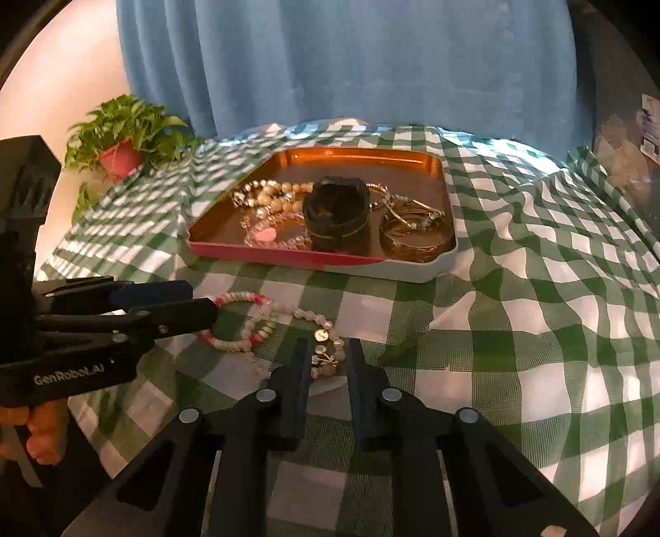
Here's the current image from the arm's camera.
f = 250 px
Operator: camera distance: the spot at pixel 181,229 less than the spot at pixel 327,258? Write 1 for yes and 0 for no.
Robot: 0
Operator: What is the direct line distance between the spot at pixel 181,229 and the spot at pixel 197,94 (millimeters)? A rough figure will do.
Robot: 553 millimeters
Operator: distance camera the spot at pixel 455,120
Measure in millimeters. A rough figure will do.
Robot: 370 millimeters
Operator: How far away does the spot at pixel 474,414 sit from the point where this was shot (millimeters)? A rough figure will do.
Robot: 64 millimeters
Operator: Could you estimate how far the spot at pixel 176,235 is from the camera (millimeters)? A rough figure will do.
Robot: 252 millimeters
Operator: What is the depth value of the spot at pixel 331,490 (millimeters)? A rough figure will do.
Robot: 85 millimeters
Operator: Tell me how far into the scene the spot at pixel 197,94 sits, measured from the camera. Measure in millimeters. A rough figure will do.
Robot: 487 millimeters
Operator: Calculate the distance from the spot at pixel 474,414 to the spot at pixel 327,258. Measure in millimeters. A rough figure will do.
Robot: 133 millimeters
